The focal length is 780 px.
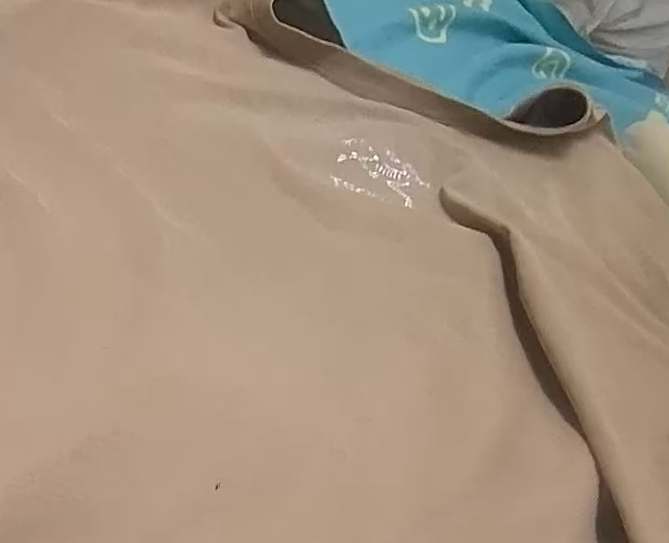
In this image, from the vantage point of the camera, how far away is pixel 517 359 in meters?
0.314

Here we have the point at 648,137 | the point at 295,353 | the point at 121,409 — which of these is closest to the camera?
the point at 121,409

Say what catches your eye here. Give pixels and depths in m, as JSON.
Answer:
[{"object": "turquoise sheet", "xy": [475, 28], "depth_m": 0.735}, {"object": "shirt", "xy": [163, 310], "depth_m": 0.251}]

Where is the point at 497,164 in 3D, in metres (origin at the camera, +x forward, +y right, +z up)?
(0.461, 0.098, 0.066)

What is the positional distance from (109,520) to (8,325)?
7.2cm

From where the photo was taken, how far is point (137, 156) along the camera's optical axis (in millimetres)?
314

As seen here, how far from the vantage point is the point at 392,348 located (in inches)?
11.60

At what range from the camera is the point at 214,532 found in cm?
19.4

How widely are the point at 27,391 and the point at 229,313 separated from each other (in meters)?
0.081

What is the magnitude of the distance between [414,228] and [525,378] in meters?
0.095

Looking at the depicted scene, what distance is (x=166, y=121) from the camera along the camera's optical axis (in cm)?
35.1

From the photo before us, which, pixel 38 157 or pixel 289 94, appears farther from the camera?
pixel 289 94

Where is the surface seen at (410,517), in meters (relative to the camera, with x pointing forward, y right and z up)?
(0.231, 0.024, -0.074)

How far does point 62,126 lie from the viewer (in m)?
0.307

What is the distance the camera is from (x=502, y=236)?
38.5cm

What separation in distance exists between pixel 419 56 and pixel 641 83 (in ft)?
1.853

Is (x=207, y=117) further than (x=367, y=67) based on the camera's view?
No

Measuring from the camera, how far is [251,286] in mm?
282
